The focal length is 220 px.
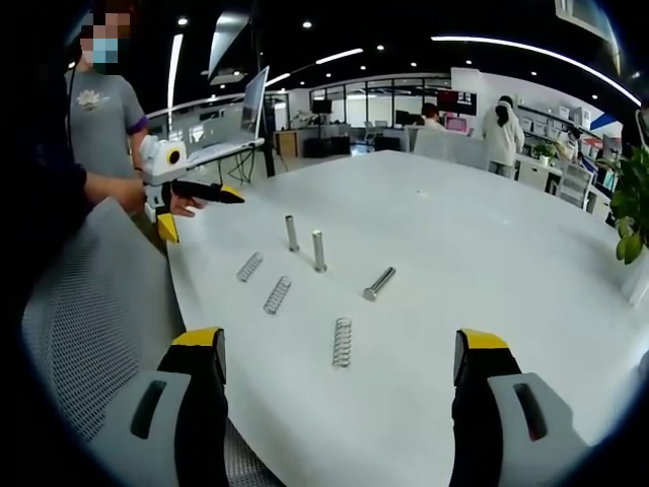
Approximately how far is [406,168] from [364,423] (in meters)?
0.843

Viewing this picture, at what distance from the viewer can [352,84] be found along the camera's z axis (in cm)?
466.2

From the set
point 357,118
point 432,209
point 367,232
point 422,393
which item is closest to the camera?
point 422,393

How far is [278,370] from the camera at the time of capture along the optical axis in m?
0.166

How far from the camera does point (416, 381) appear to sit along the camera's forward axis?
147 millimetres

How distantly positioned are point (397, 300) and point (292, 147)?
5.318 metres

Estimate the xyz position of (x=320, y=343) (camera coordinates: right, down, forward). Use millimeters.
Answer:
(-11, 100, 193)

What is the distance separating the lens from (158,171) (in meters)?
0.236

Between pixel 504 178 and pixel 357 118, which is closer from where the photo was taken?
pixel 504 178

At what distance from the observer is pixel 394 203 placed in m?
0.486

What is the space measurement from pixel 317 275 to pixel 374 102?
5860 mm

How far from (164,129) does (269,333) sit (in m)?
5.940

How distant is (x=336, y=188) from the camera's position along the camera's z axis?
0.602m

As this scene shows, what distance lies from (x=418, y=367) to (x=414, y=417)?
50mm

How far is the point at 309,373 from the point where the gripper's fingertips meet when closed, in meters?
0.073

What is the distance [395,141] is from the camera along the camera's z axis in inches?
165.19

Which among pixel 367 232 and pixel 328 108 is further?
pixel 328 108

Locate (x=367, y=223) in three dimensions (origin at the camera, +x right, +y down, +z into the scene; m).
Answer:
(0.066, -0.032, 0.402)

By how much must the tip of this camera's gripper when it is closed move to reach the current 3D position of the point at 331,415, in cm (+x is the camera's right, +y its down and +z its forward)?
(-0.5, 7.7, 0.4)

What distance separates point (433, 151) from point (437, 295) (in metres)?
1.092

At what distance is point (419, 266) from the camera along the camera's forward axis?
285 mm

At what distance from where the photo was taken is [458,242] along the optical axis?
1.070ft

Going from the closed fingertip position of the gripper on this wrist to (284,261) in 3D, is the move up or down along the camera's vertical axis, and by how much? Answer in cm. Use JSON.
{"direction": "up", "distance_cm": 3.1}

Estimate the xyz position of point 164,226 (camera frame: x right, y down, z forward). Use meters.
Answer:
(-0.209, -0.017, 0.208)

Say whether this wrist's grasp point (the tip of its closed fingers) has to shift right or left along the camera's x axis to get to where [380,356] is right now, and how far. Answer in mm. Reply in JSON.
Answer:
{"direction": "right", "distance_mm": 41}

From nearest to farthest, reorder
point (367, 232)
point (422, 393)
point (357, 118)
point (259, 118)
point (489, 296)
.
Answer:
1. point (422, 393)
2. point (489, 296)
3. point (367, 232)
4. point (259, 118)
5. point (357, 118)
